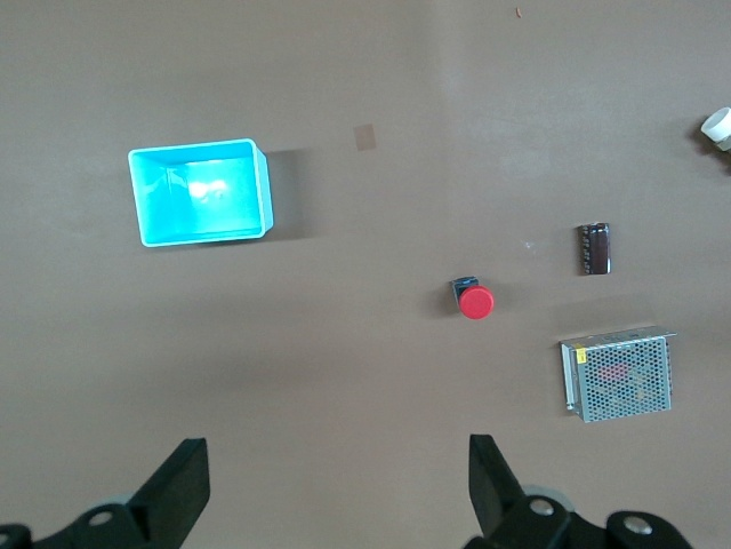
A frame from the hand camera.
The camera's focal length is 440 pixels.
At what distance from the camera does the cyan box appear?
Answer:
about 55.9 cm
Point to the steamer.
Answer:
not in the image
